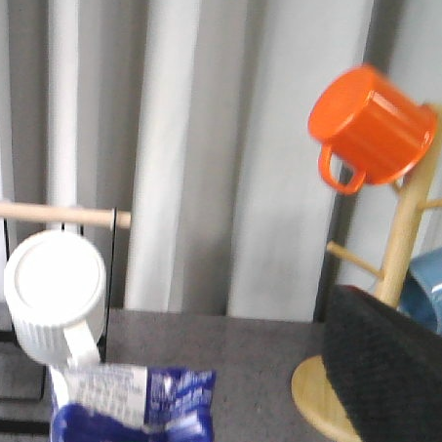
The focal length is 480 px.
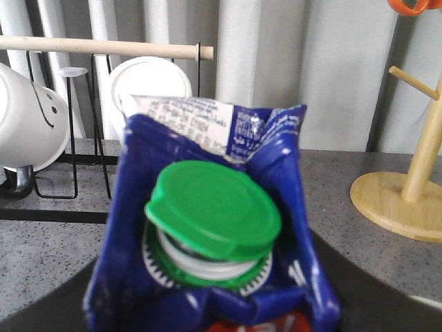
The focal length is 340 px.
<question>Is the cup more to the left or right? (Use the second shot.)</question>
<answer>left</answer>
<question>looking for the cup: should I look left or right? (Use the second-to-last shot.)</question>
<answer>right</answer>
